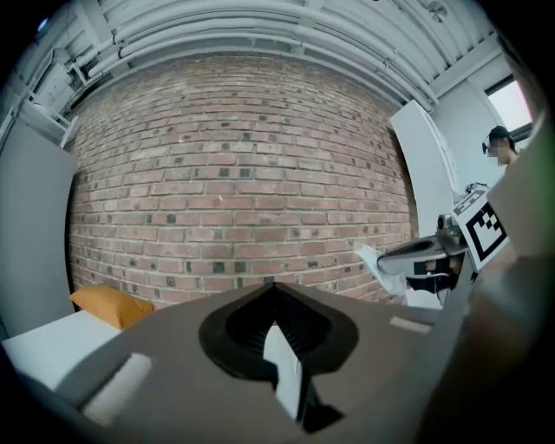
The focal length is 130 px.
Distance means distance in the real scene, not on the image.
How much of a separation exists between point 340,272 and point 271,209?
0.397 m

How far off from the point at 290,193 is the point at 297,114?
0.454m

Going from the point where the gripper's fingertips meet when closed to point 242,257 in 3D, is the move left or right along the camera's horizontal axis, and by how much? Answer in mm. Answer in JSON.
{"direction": "left", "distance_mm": 122}

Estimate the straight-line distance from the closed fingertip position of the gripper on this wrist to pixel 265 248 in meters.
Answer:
0.357

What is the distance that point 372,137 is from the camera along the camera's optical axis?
2.174 feet

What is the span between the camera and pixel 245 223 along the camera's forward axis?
458mm

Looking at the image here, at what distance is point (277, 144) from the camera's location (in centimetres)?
51.7

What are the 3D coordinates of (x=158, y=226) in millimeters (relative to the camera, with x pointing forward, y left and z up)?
(395, 436, -24)

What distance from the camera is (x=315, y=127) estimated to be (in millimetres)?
570

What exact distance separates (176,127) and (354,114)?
1049mm

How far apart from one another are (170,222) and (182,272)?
0.189 metres

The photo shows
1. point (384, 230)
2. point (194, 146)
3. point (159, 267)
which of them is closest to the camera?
point (159, 267)

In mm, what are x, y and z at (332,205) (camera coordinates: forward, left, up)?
(531, -246, 62)

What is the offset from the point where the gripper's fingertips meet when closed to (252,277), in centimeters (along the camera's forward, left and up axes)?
(33.1, 8.6, -14.9)

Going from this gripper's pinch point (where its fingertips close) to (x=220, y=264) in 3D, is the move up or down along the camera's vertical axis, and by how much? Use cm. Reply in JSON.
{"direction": "down", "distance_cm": 10.3}

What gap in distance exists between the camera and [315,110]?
591 mm

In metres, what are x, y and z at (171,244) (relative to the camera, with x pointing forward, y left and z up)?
(0.400, 0.375, -0.087)

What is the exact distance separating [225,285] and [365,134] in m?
1.107

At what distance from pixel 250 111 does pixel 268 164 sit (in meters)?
0.312

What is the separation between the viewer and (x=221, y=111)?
1.602ft

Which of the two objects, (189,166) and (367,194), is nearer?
(189,166)

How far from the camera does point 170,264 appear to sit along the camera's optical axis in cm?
39.1

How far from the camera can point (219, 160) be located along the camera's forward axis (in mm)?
464

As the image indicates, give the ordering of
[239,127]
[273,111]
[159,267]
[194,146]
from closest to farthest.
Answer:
[159,267] → [194,146] → [239,127] → [273,111]

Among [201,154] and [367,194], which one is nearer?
[201,154]

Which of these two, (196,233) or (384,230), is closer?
(196,233)

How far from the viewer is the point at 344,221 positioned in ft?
1.757
